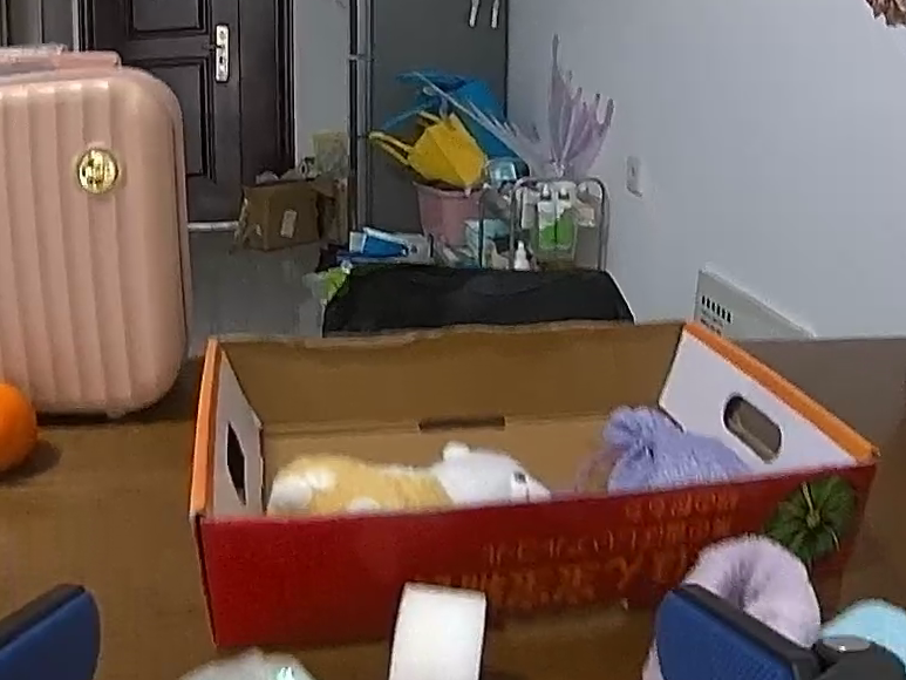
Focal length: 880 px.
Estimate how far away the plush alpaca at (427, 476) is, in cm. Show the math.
Real size ≈ 12.5 cm
Opposite edges: (270, 491), (522, 468)
Size in the image = √((522 - 270)² + (491 - 468)²) = 253 px
Depth = focal length × real size / size in the image = 880 × 12.5 / 253 = 43.5 cm
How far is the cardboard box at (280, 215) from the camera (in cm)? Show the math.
Real size ≈ 40.2 cm
Opposite edges: (239, 215), (320, 215)
Size in the image = 320 - 239 = 81 px
Depth = focal length × real size / size in the image = 880 × 40.2 / 81 = 436.7 cm
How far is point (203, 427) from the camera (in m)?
0.413
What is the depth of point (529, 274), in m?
1.391
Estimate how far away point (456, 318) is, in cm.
138.8
